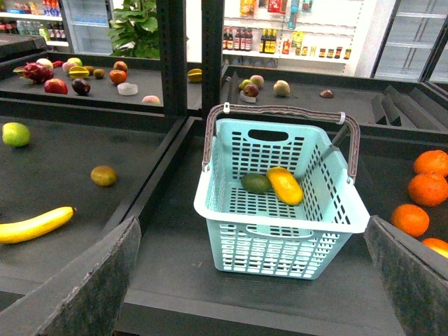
Input: If the camera stays put, does the yellow banana need to go right or left to end up horizontally centred?
(A) right
(B) left
Output: A
Input: Someone wants to drag the yellow banana to the yellow fruit near (287, 188). Do they drag it right or left in the picture?
(A) left
(B) right
Output: B
Input: To put the handle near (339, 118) at the yellow banana, which way in the frame must it move? Select up or down.
(A) down
(B) up
Output: A
